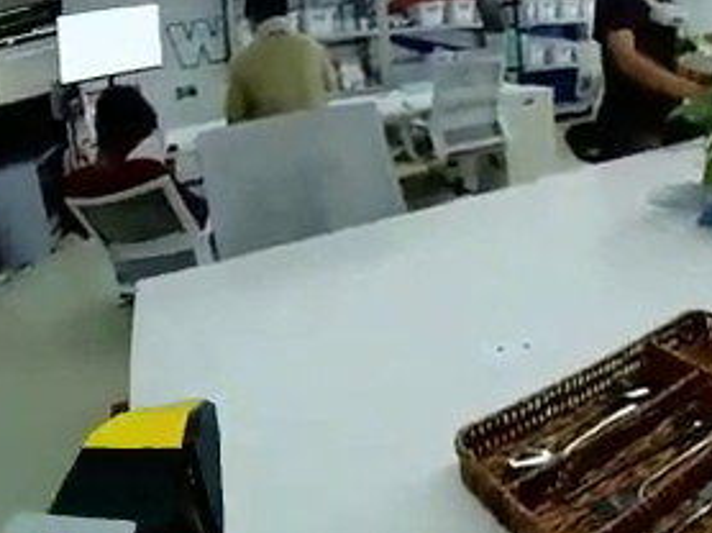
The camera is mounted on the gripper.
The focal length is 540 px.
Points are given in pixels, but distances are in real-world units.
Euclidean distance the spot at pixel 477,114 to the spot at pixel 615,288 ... 233.3 cm.
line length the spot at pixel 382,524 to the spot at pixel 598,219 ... 80.0 cm.
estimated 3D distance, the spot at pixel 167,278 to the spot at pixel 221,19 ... 486.5 cm.
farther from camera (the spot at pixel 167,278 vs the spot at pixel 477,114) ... The spot at pixel 477,114.
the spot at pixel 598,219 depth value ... 100.6 cm.
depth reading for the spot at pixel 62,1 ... 460.1 cm.
